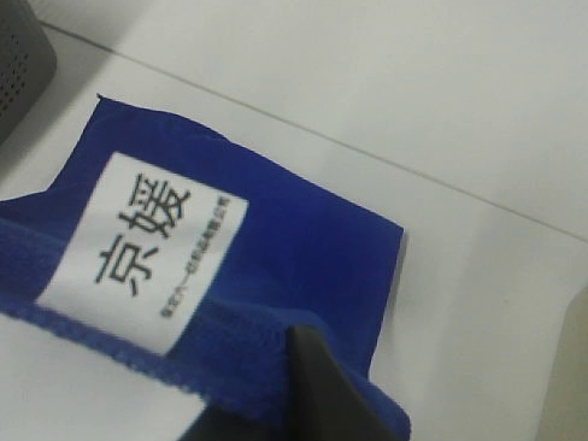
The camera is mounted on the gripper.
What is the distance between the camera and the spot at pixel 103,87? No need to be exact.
64 cm.
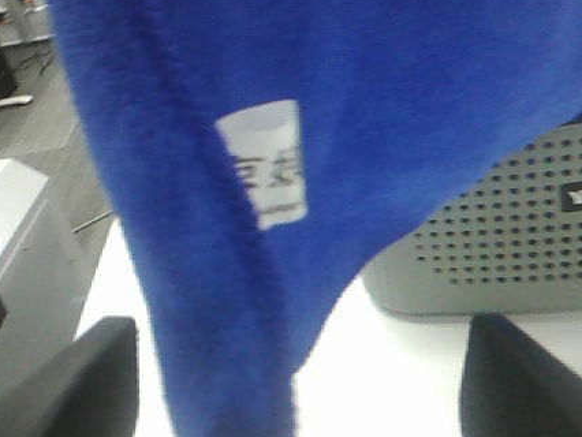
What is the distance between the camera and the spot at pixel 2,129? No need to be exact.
250 cm.
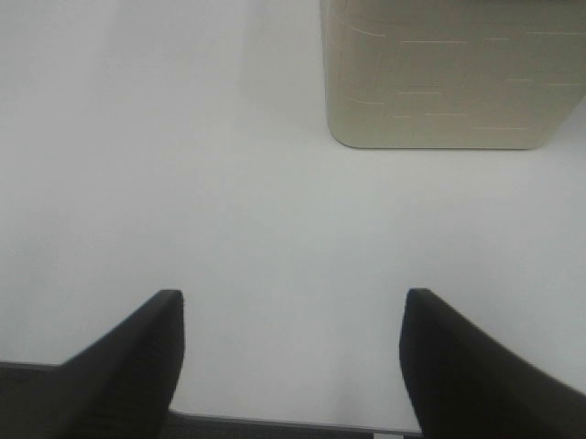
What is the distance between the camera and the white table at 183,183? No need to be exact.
39 cm.
